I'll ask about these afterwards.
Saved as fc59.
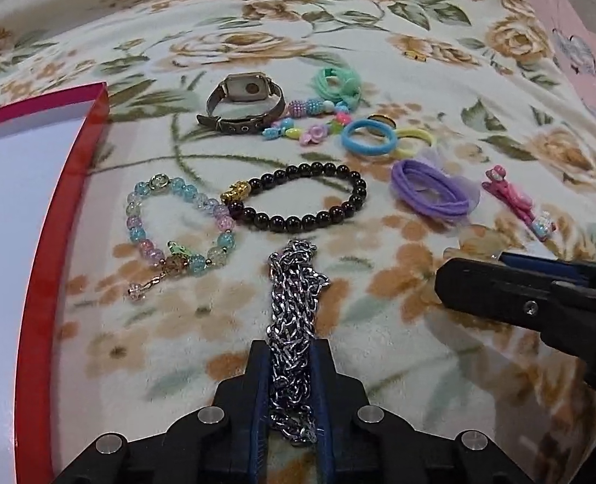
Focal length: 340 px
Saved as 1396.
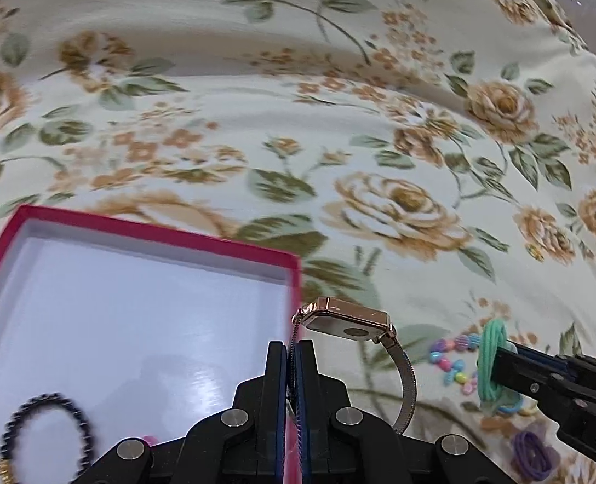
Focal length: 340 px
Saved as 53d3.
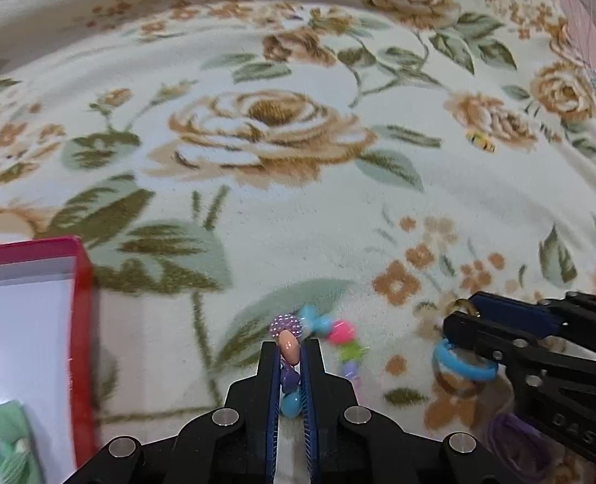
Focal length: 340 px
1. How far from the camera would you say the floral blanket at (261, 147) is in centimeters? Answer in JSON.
{"answer_cm": 22.5}
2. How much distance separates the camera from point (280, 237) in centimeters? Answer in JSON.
{"answer_cm": 18.8}
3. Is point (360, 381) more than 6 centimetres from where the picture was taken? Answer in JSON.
{"answer": true}
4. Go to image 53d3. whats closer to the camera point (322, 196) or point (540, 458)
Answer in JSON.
{"answer": "point (540, 458)"}
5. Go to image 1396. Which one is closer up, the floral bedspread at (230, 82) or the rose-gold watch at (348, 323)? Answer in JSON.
{"answer": "rose-gold watch"}
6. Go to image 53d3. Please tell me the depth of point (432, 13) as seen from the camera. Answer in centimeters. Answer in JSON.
{"answer_cm": 43.0}
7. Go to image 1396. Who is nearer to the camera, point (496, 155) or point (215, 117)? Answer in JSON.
{"answer": "point (215, 117)"}
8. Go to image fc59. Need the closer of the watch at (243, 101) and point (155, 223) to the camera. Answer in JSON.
{"answer": "point (155, 223)"}
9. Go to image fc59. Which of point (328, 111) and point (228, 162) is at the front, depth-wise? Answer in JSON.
{"answer": "point (228, 162)"}
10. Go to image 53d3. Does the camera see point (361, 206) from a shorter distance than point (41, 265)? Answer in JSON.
{"answer": false}
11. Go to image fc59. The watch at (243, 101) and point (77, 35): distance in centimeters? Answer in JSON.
{"answer_cm": 33.8}
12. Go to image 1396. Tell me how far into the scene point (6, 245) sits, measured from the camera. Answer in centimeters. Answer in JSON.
{"answer_cm": 17.0}
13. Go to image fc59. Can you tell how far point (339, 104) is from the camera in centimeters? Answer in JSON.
{"answer_cm": 24.6}
